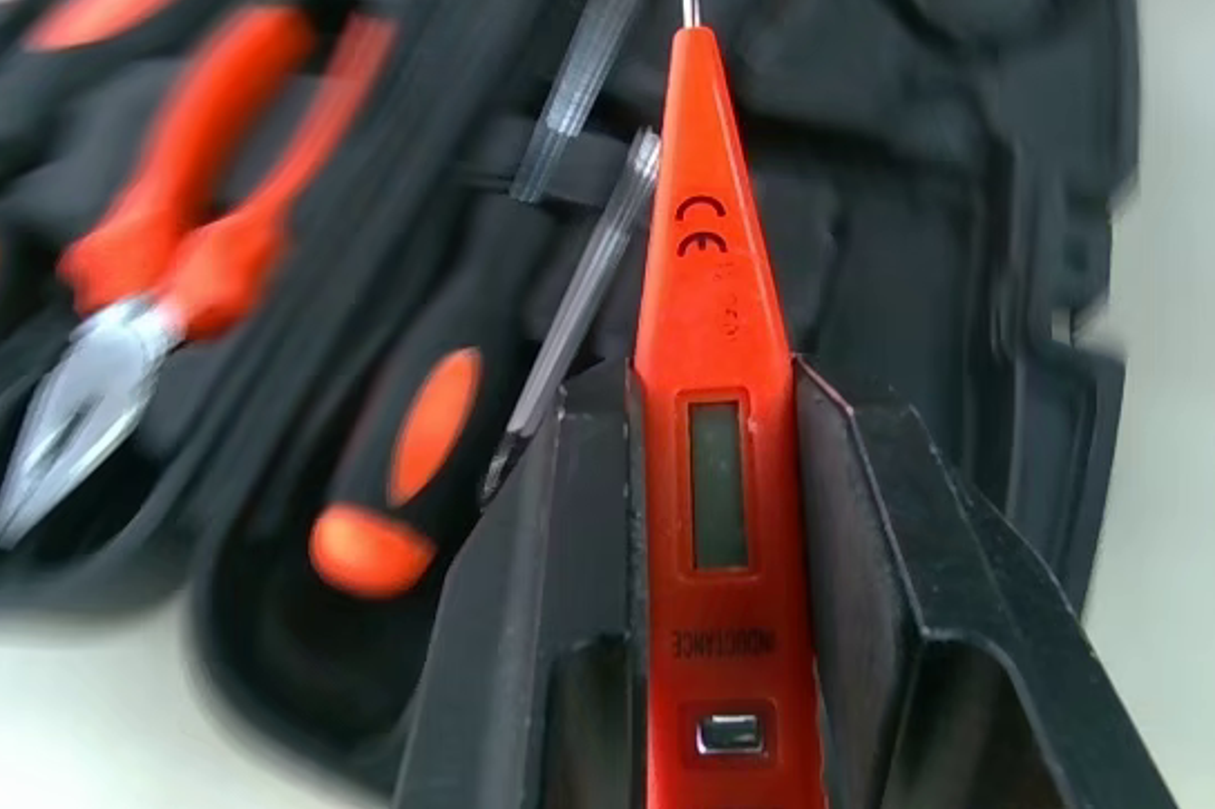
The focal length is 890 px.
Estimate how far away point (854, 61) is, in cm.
19.5
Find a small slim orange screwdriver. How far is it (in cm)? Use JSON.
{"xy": [711, 407], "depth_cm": 8.9}
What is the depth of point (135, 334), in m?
0.18
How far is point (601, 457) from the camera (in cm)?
7.5
